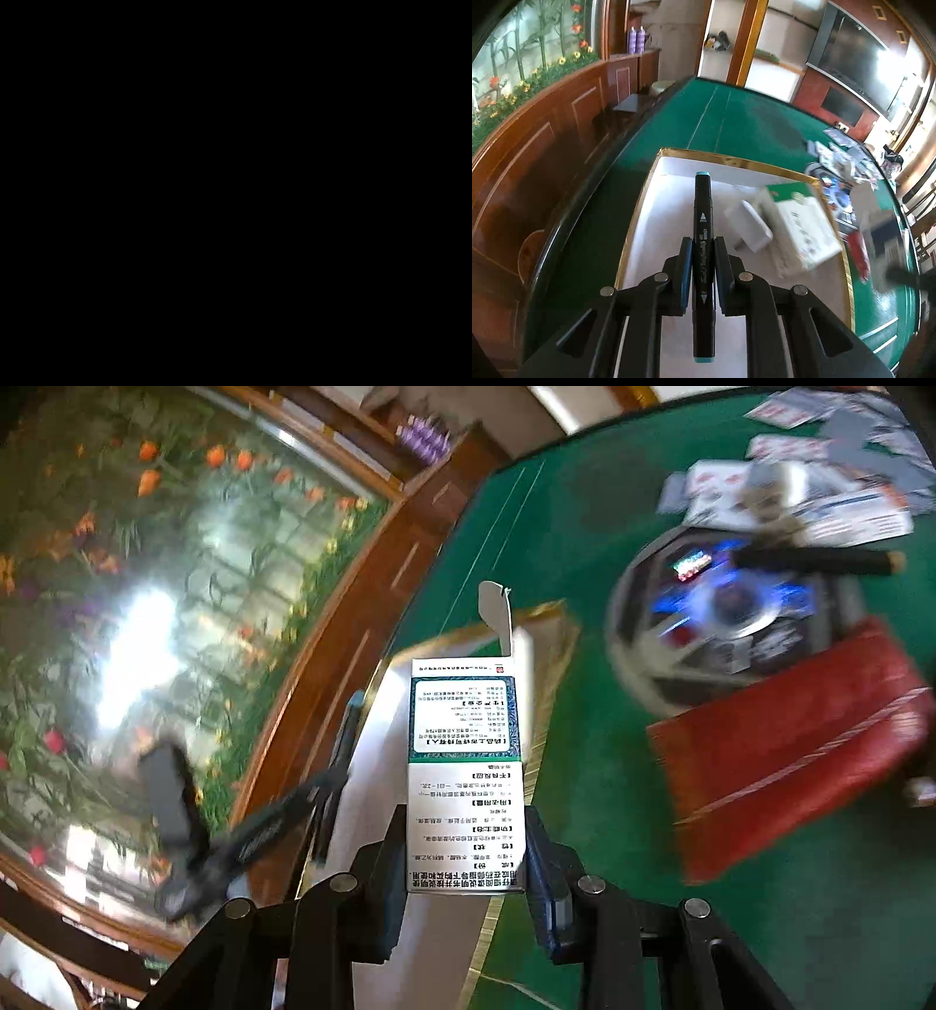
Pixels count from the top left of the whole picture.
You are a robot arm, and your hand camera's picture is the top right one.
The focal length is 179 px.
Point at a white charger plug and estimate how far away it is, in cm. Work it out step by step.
Pixel: (751, 230)
Edges: (733, 205), (764, 247)
Span in the image = √((764 − 733)² + (247 − 205)²) = 52 px
Actual span ≈ 5.0 cm
Depth = focal length × actual span ÷ span in the image = 179 × 5.0 ÷ 52 = 17.2 cm
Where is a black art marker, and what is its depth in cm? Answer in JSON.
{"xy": [702, 232], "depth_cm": 11.9}
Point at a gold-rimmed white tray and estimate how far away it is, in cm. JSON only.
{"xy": [733, 159], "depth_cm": 21.6}
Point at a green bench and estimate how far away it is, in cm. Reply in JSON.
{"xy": [733, 122], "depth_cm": 35.8}
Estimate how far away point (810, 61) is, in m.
0.90
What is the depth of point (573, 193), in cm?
18.5
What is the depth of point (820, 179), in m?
0.30
